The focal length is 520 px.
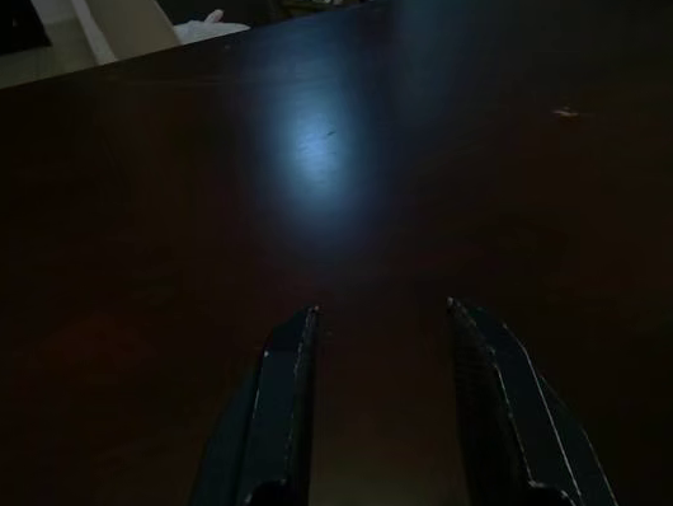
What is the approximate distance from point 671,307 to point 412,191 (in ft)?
0.431

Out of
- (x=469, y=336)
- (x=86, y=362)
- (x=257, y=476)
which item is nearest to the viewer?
(x=257, y=476)

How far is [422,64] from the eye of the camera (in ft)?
1.330

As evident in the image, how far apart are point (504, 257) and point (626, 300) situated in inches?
2.06

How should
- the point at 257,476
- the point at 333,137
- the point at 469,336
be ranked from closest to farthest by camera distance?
1. the point at 257,476
2. the point at 469,336
3. the point at 333,137

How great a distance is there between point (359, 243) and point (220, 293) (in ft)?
0.230

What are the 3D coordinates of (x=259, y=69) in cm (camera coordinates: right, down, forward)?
(-6.1, -14.6, 42.7)

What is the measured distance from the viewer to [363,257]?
0.252 m

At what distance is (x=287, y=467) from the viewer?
0.069 m

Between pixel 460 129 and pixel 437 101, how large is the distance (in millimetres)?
39

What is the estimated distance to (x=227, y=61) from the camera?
0.443 meters

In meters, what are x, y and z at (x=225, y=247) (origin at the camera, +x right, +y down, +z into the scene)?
(-0.055, -0.003, 0.268)

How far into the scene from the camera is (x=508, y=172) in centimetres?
29.3

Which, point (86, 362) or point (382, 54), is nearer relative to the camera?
point (86, 362)

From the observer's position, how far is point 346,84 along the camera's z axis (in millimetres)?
391

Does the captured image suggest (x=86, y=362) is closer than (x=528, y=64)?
Yes

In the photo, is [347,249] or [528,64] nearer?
[347,249]

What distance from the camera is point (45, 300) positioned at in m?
0.253

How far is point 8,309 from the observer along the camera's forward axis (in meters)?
0.251

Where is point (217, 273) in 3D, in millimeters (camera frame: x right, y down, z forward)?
(-56, 10, 254)

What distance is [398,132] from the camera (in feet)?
1.093

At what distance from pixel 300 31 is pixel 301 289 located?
0.322 m
